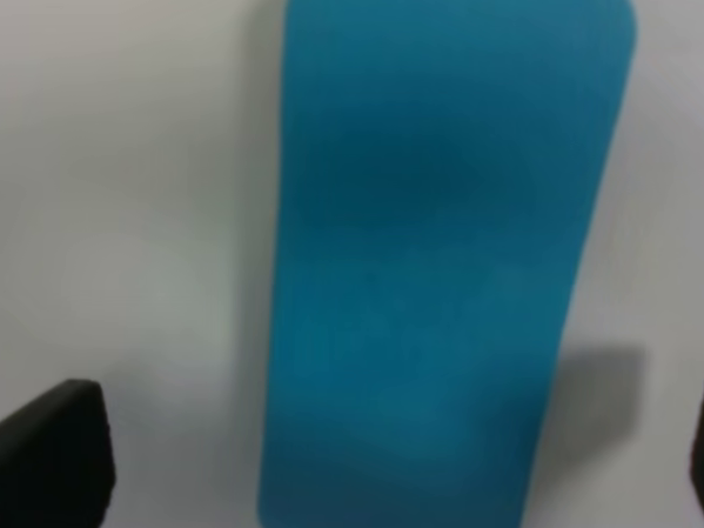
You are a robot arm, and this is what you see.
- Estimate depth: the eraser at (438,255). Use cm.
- 12.6 cm from the camera.
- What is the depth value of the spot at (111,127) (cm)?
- 12.8 cm, roughly.
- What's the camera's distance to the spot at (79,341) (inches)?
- About 5.6 in from the camera.
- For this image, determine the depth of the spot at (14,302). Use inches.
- 5.6 in.
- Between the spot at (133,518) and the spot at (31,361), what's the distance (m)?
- 0.039 m or so.
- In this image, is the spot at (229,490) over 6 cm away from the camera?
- yes
